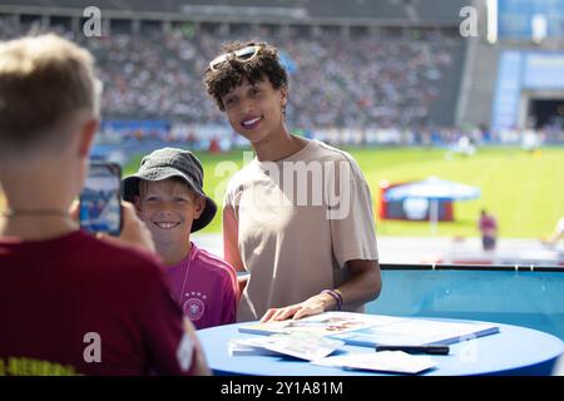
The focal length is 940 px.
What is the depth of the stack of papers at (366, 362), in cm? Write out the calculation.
Edges: (313, 361), (433, 368)
Physical span ≈ 28.0 cm
Span in the image = √((433 − 313)² + (368 − 361)²) = 120 px
Depth = focal length × physical span / span in the image = 940 × 28.0 / 120 = 219.3 cm
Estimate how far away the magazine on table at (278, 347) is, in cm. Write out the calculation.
Edges: (231, 341), (336, 350)
Physical span ≈ 26.3 cm
Span in the image = √((336 − 231)² + (350 − 341)²) = 105 px
Depth = focal length × physical span / span in the image = 940 × 26.3 / 105 = 235.4 cm
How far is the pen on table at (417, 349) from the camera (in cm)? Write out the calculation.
Edges: (375, 350), (449, 350)
Physical span ≈ 18.2 cm
Span in the image = 449 − 375 = 74 px
Depth = focal length × physical span / span in the image = 940 × 18.2 / 74 = 231.2 cm
